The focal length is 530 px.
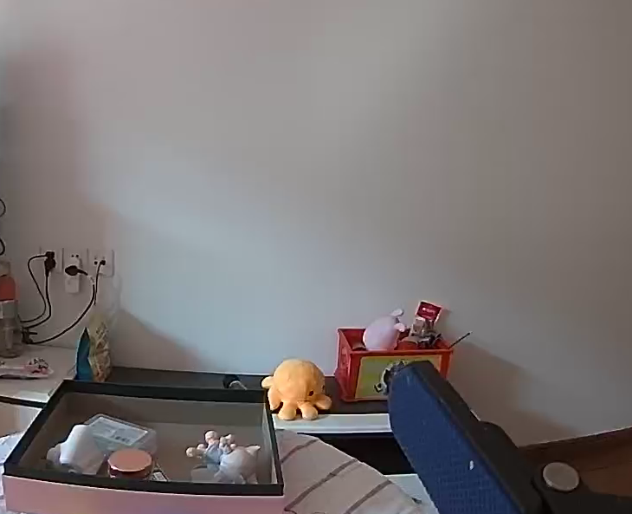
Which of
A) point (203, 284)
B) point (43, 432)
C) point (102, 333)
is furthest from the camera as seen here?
point (203, 284)

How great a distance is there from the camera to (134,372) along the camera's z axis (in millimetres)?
1614

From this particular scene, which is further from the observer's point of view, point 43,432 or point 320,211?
point 320,211

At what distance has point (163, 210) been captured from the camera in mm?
1603

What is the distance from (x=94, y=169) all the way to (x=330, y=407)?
3.354 feet

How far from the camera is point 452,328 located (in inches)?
70.47

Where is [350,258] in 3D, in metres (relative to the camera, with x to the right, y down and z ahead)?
(0.110, 0.006, 1.707)

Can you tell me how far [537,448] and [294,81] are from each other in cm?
164.9

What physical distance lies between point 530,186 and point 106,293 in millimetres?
1481

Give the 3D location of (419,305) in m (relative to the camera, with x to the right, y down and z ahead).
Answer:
(0.350, 0.161, 1.759)

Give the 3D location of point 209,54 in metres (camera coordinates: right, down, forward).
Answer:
(-0.312, -0.633, 1.562)

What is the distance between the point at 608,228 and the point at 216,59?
5.112 ft

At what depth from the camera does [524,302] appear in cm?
182.0

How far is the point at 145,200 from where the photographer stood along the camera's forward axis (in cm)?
159.1

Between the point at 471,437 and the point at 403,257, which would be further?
the point at 403,257

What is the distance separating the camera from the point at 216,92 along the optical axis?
1580 mm

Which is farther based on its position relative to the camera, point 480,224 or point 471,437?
point 480,224

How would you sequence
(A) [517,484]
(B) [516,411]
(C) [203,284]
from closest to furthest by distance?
(A) [517,484] → (C) [203,284] → (B) [516,411]

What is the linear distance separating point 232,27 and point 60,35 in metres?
0.571

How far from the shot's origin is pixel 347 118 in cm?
164.8

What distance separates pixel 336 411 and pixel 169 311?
616 mm

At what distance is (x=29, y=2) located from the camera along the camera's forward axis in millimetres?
1447

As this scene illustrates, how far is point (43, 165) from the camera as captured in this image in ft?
5.011
